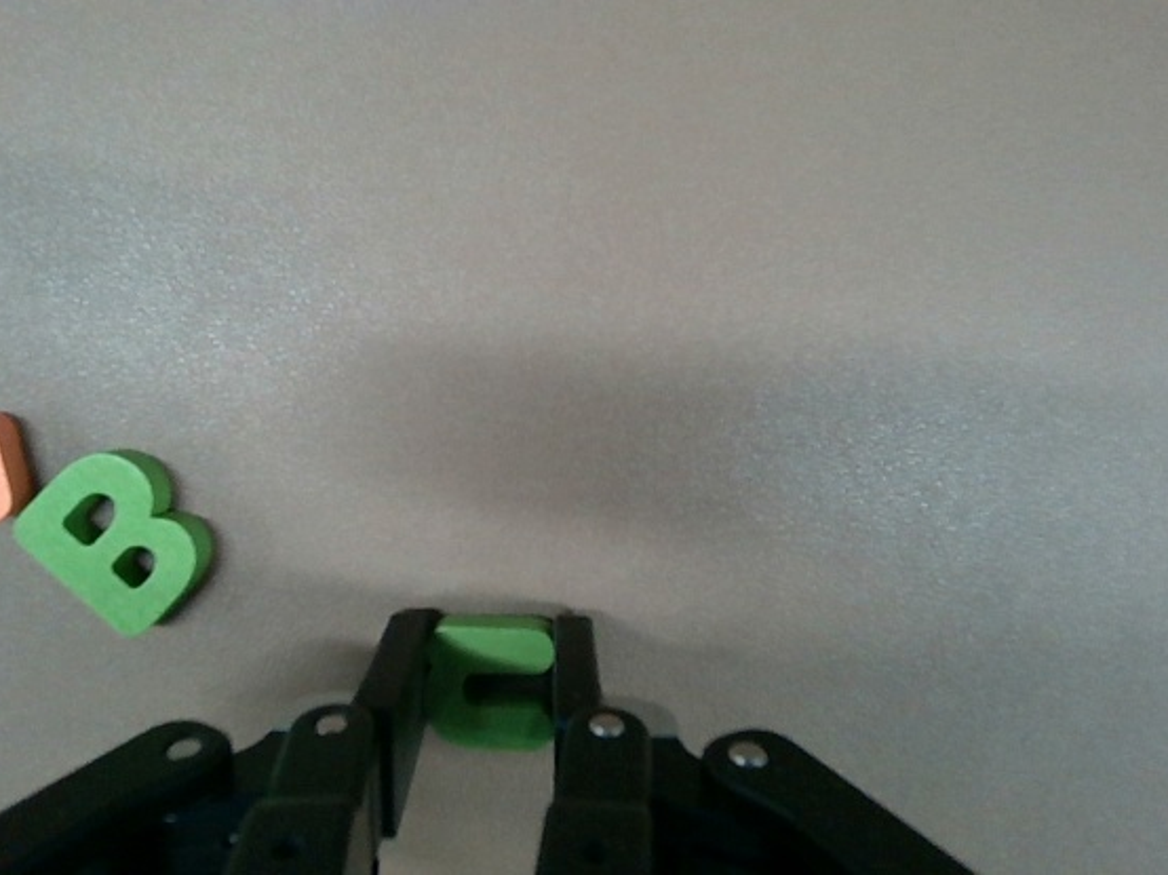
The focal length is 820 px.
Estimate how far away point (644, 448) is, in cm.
16.1
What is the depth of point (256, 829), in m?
0.088
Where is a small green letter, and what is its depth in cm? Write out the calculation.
Pixel: (133, 568)
Edges: (60, 473), (185, 598)
Size in the image = sqrt((185 - 60)^2 + (598 - 473)^2) = 177 px
Actual size: about 3.2 cm
Distance = focal length * actual size / size in the image = 820 * 3.2 / 177 = 14.8 cm
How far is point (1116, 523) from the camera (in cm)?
16.6
